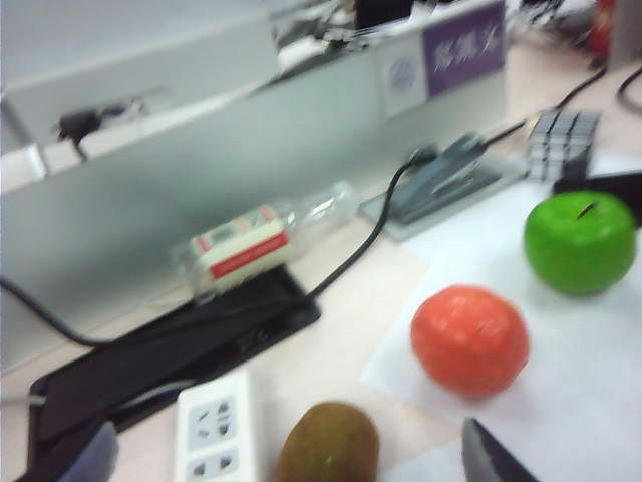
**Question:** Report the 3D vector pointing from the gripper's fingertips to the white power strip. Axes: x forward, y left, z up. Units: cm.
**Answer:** (22.4, 6.9, -8.2)

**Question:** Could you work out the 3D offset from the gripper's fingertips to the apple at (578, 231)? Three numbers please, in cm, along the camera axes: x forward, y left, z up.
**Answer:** (23.8, -19.0, 4.6)

